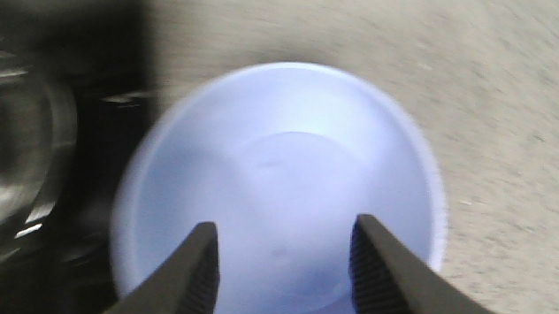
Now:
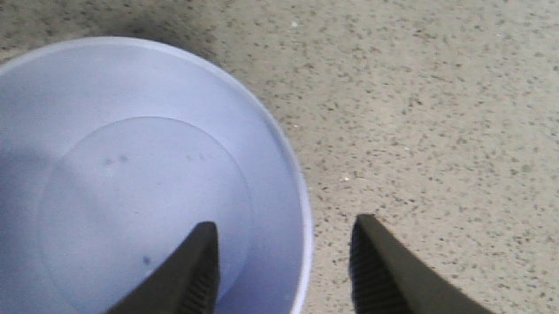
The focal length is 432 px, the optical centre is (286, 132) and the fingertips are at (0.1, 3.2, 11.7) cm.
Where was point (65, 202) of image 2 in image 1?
[224, 193]
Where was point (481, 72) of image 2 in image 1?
out of view
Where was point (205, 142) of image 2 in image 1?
[346, 157]
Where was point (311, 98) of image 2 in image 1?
[437, 129]
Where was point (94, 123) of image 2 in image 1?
[256, 133]
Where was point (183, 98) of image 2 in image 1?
[333, 117]
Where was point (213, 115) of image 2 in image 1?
[357, 132]
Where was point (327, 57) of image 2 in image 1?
[453, 94]
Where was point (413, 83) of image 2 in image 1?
[534, 121]
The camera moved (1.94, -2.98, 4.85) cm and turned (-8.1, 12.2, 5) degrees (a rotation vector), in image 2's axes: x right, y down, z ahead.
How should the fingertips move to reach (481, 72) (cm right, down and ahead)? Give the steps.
Same point in image 1: out of view, so can't triangulate
Estimated depth ≈ 25.2 cm
Right of the camera = (x - centre x) × depth / focal length = (481 - 286) × 25.2 / 432 = 11.4 cm
Down from the camera = (y - centre y) × depth / focal length = (72 - 132) × 25.2 / 432 = -3.5 cm
Offset = (right, down, depth) - fingertips = (11.4, -3.5, 25.2) - (0.1, 3.2, 11.7) = (11.3, -6.7, 13.5) cm
Between the fingers? no
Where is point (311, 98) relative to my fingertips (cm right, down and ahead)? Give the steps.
Same point in image 1: (437, 129)
Lens distortion: small
With the camera's turn undone = (437, 129) rotated by (8.1, -12.2, -5) degrees = (337, 60)
Parallax in y = 60 - 98 = -38 px
Pixels from centre = 60 - 132 = -72 px
Depth = (focal length × move down - pixels from centre × move ahead) / parallax = (432 × (-2.98) - (-72) × 4.85) / (-38) = (-1287.36 - (-349.2)) / (-38) = -938.16 / (-38) = 24.7 cm
Right of the camera = (x - centre x) × depth / focal length = (311 - 286) × 24.7 / 432 = 1.4 cm
Down from the camera = (y - centre y) × depth / focal length = (98 - 132) × 24.7 / 432 = -1.9 cm
Offset = (right, down, depth) - fingertips = (1.4, -1.9, 24.7) - (0.1, 3.2, 11.7) = (1.3, -5.1, 13.0) cm
Between the fingers? no
